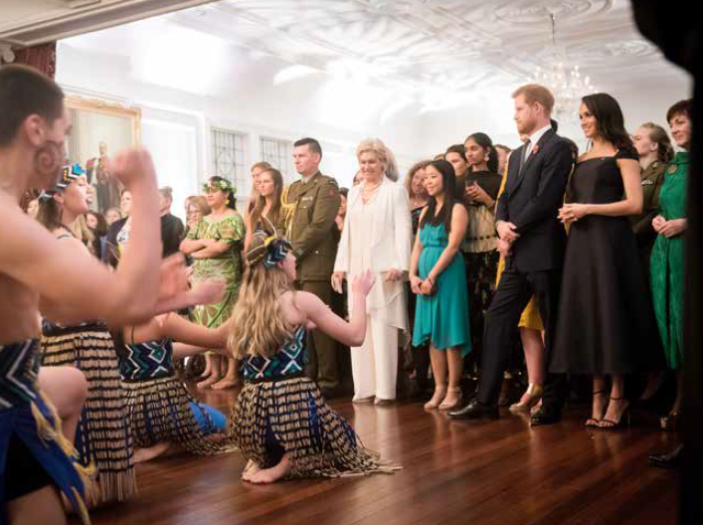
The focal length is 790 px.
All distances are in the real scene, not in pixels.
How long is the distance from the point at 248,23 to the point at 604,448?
740 cm

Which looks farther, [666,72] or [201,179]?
[666,72]

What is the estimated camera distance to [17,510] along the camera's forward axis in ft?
4.83

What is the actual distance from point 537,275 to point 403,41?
7.24 meters

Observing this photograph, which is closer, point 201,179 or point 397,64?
point 201,179

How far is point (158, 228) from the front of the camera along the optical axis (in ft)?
4.45

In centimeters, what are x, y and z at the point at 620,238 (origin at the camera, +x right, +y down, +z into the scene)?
(139, -13, 409)

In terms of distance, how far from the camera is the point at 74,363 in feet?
9.95

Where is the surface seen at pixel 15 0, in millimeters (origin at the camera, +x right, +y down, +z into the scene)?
(-2464, -1921, 5809)

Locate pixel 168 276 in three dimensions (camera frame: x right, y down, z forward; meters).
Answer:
(-0.34, 0.03, 1.48)

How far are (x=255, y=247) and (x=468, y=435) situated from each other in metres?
1.55

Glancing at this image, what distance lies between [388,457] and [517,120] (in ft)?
6.53

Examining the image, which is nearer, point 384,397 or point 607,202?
point 607,202

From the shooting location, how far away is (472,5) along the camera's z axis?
9.39m

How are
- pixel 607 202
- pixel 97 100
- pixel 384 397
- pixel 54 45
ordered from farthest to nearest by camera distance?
pixel 97 100 → pixel 54 45 → pixel 384 397 → pixel 607 202

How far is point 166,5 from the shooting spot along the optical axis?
5074 millimetres

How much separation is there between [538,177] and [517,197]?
16 centimetres

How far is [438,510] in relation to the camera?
2809 millimetres

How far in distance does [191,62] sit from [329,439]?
24.5 feet

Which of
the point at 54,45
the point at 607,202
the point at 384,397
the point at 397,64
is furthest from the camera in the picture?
the point at 397,64

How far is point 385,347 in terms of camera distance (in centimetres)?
529

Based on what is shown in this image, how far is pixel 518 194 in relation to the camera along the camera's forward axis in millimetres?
4383

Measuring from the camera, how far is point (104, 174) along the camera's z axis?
8.70 meters
